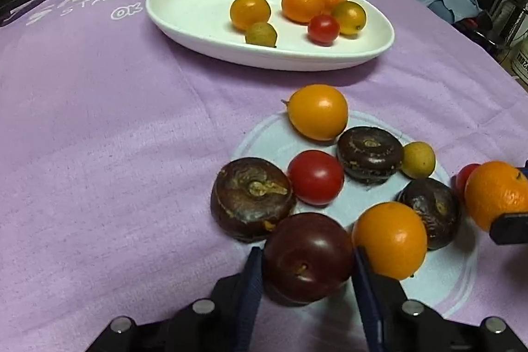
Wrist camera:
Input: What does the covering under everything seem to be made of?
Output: It seems to be made of fabric.
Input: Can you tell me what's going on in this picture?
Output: A gripper is closing around a dark round fruit among other small orange, red, yellow-green and brown produce on a purple-covered table, with a white dish of more fruit behind.
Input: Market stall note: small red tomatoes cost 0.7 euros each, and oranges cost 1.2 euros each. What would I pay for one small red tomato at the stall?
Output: One small red tomato costs 0.7 euros.
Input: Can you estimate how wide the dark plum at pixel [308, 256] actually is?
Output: ~35 millimetres
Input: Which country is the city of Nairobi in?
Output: Nairobi is in Kenya.
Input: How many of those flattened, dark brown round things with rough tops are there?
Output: Three
